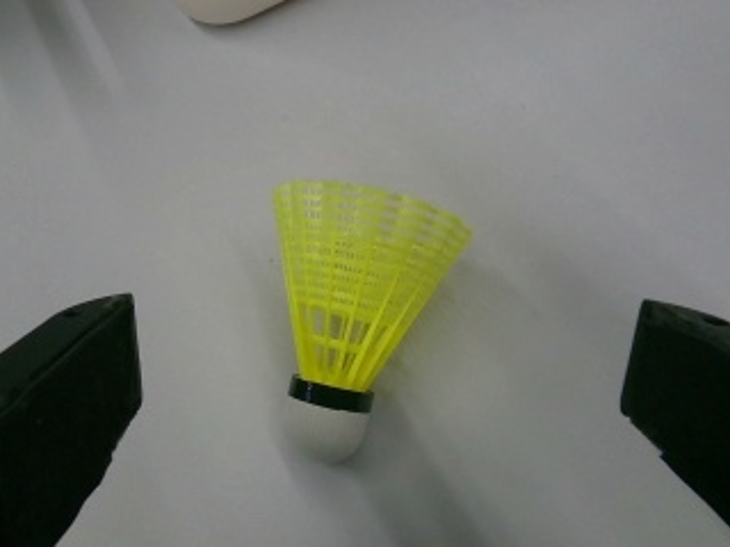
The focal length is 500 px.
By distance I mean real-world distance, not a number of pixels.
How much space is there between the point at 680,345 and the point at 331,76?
0.197 m

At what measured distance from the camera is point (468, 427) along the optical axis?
0.535 feet

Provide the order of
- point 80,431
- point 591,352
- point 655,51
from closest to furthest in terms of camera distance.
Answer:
1. point 80,431
2. point 591,352
3. point 655,51

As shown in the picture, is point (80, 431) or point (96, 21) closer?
point (80, 431)

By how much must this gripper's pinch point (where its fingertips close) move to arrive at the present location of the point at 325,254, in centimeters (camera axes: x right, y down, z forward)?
(-1.3, -1.4, 3.6)

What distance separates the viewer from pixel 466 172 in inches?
8.11

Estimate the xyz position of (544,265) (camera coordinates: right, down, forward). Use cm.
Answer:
(6.5, -0.3, 18.6)

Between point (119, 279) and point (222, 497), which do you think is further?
point (119, 279)

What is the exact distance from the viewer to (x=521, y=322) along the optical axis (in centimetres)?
17.7

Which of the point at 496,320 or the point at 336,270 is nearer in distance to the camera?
the point at 336,270

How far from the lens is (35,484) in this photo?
0.192ft

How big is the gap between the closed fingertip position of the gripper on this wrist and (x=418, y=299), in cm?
4.5

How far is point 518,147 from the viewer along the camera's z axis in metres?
0.209

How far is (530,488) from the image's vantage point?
0.154 meters

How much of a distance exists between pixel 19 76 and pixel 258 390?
0.226 meters

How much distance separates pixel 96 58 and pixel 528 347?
0.845ft

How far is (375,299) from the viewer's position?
0.149 metres

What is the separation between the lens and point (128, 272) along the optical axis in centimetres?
19.7

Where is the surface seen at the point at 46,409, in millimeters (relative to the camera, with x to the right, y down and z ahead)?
(-41, 18, 61)

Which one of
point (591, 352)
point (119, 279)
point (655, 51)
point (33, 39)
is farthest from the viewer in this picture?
point (33, 39)

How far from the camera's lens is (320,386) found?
14.9 centimetres

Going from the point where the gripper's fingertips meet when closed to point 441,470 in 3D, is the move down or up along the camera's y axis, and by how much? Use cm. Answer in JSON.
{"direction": "down", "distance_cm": 5.4}

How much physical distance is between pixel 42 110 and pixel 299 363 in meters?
0.203

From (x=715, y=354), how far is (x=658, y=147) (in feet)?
0.513

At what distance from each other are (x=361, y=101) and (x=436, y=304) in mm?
104

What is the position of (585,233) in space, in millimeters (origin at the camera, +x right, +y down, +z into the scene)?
(81, -15, 190)

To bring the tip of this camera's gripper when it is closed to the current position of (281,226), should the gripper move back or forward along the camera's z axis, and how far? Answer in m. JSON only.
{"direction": "forward", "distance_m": 0.045}
